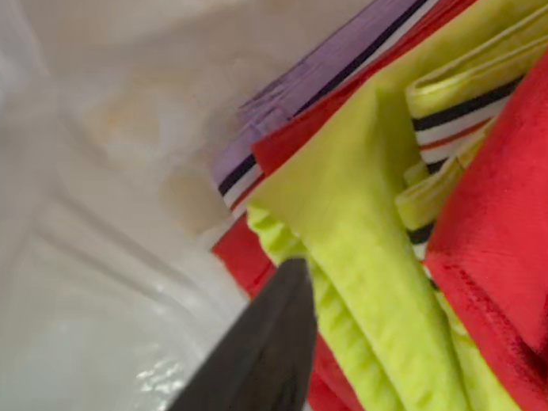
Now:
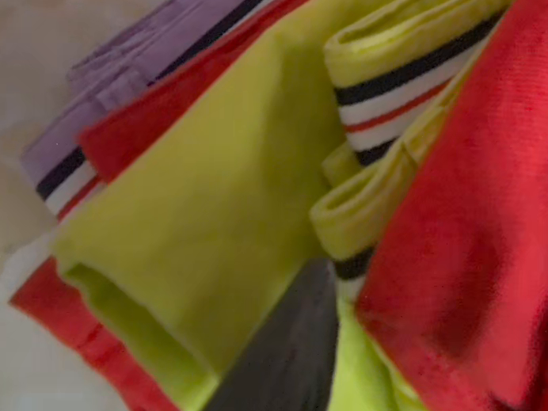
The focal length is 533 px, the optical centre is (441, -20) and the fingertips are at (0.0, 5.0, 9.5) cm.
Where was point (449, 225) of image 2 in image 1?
[483, 214]
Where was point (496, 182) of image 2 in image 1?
[516, 185]
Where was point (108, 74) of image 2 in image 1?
[262, 111]
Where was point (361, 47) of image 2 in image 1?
[429, 91]
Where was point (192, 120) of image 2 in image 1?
[316, 142]
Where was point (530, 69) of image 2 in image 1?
[544, 106]
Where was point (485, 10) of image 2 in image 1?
[524, 66]
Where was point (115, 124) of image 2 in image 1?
[270, 142]
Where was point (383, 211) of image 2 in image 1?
[440, 200]
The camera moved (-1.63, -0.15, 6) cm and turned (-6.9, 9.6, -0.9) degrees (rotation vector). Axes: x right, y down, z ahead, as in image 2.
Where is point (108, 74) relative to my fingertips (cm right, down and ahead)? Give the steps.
Same point in image 1: (262, 111)
Lens distortion: small
Corrected for the turn = (262, 111) rotated by (6.9, -9.6, 0.9) degrees = (159, 48)
Disparity in x = 159 - 108 = 51 px
Pixels from centre = 159 - 441 = -282 px
Depth = (focal length * move right - pixels from centre * move ahead) / disparity = (533 * (-1.63) - (-282) * 6) / 51 = (-868.79 - (-1692)) / 51 = 823.21 / 51 = 16.1 cm
Right of the camera = (x - centre x) * depth / focal length = (108 - 441) * 16.1 / 533 = -10.1 cm
Down from the camera = (y - centre y) * depth / focal length = (74 - (-20)) * 16.1 / 533 = 2.8 cm
From the fingertips = (right, down, depth) - fingertips = (-10.1, 2.8, 16.1) - (0.0, 5.0, 9.5) = (-10.1, -2.2, 6.6) cm
Would the fingertips close on that exact spot? no
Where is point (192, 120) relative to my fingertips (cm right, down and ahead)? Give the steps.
Same point in image 1: (316, 142)
Lens distortion: small, but non-square pixels can throw off triangulation
Depth by eye ≈ 11.9 cm
Right of the camera ≈ -5.6 cm
Down from the camera ≈ 2.9 cm
From the fingertips = (right, down, depth) - fingertips = (-5.6, 2.9, 11.9) - (0.0, 5.0, 9.5) = (-5.6, -2.1, 2.4) cm
Would the fingertips close on that exact spot? no
